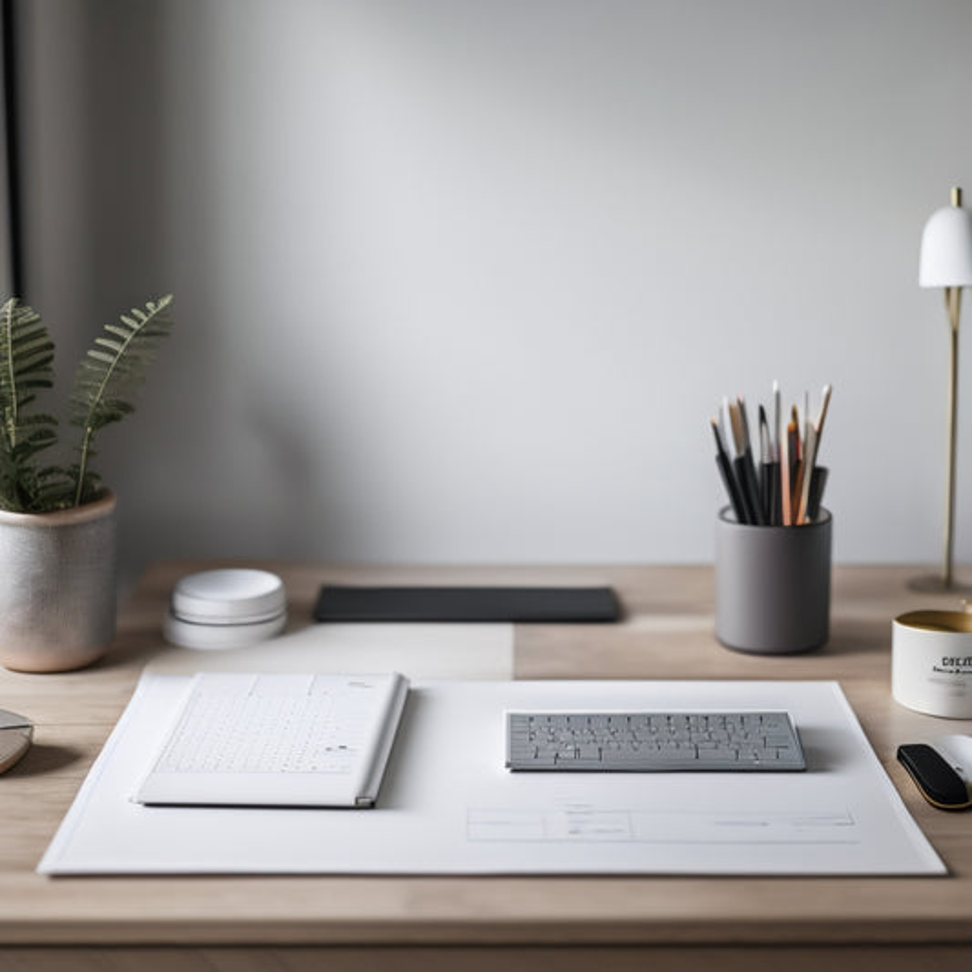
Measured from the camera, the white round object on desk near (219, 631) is 181cm away.
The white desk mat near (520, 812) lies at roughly 148cm from the camera.
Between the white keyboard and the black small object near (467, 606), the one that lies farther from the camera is the black small object.
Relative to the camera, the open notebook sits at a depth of 157cm.
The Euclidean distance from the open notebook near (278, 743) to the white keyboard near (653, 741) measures 30cm.
